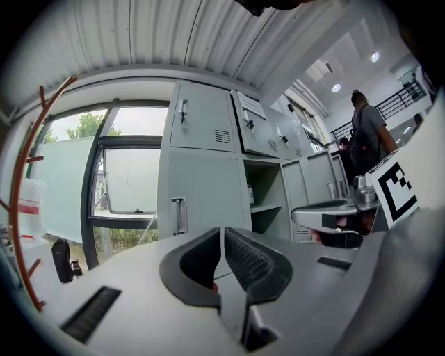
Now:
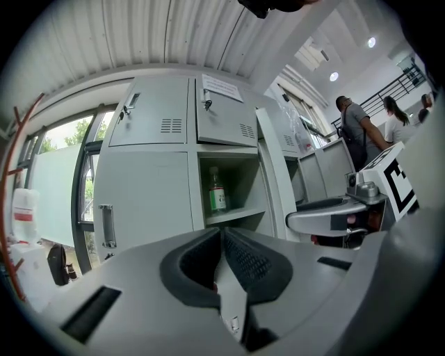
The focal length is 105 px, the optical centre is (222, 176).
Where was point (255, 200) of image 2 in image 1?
[272, 197]
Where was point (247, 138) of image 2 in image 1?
[273, 151]
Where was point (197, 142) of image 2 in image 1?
[243, 152]
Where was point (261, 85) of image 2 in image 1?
[271, 97]
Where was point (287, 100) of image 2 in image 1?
[292, 110]
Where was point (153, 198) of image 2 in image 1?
[217, 192]
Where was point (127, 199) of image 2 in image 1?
[195, 193]
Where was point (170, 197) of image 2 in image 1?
[229, 191]
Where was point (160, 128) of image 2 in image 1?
[214, 138]
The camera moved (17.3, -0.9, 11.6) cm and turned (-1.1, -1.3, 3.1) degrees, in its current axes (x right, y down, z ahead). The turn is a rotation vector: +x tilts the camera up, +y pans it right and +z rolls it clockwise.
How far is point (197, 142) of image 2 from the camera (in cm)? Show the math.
Match in image 1: (243, 152)
Lens distortion: small
Corrected for the turn = (243, 152) rotated by (1.1, 1.3, -3.1) degrees = (244, 149)
Shift in x = 244 - 197 = 47 px
Pixels from centre = 244 - 222 = 22 px
Depth = (focal length * move right - pixels from centre * move ahead) / shift = (105 * 17.3 - 22 * 11.6) / 47 = (1816.5 - 255.2) / 47 = 1561.3 / 47 = 33.2 cm
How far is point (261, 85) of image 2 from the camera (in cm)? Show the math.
Match in image 1: (271, 97)
Lens distortion: too large to triangulate
Estimated depth: about 123.3 cm
